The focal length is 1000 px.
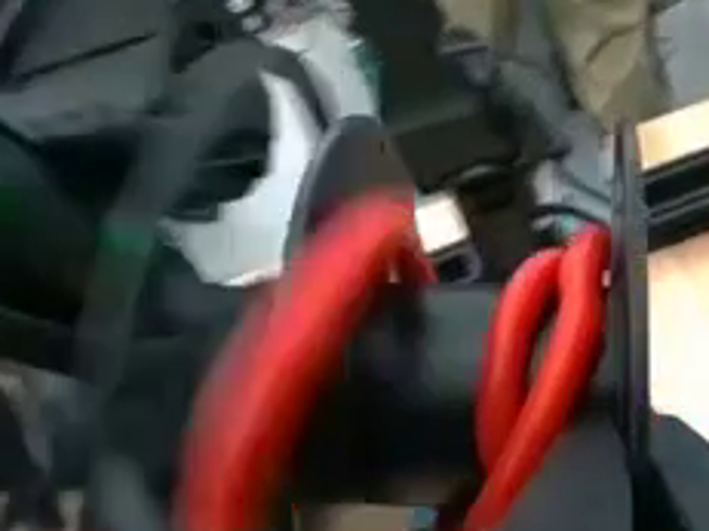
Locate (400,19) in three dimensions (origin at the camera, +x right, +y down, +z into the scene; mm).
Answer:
(27, -133, 543)

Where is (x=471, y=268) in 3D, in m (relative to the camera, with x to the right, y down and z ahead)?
(0.082, 0.002, 0.676)

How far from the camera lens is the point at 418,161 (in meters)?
0.586

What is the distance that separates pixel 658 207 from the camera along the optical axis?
626 millimetres

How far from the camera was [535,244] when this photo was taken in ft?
2.036

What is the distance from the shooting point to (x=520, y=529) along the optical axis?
2.88 inches

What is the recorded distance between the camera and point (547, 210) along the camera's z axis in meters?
0.628

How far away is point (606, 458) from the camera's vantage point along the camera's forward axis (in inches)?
3.40

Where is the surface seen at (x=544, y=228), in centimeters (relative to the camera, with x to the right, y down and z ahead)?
(12.3, -2.4, 62.3)

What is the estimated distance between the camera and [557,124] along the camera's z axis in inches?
24.95

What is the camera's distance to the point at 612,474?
82 mm

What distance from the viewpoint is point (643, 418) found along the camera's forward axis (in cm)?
9.2
